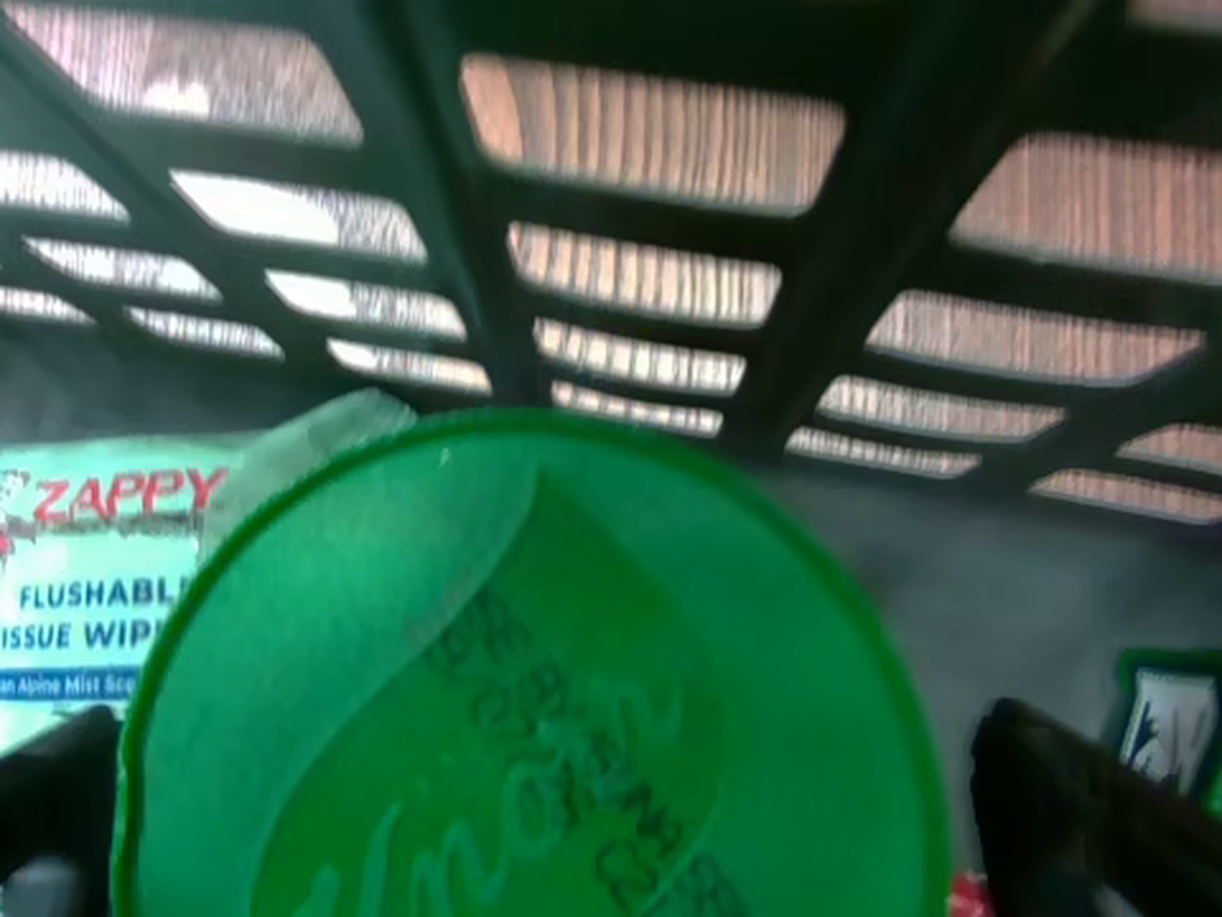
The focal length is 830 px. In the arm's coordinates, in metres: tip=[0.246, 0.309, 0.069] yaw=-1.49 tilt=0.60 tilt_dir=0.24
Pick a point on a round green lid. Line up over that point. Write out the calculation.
Round green lid: pixel (523, 691)
Where the gripper would land: (548, 753)
Gap right in the image ≈ 0.001 m
Gap up in the image ≈ 0.011 m
Image right, in the arm's axes = (cos(yaw), sin(yaw)) = (cos(-1.49), sin(-1.49)) = (0.081, -0.997)
Image up, in the arm's axes = (-sin(yaw), cos(yaw)) = (0.997, 0.081)
Move = gap right × image right + gap up × image up = 0.001 × (0.081, -0.997) + 0.011 × (0.997, 0.081) = (0.011, 0.000) m
Goal = tip + move = (0.246, 0.309) + (0.011, 0.000) = (0.257, 0.309) m
Length of the move = √(0.011² + 0.000²) = 0.011 m
Lined up to begin with (within 0.02 m)? 0.011 < 0.02, so yes
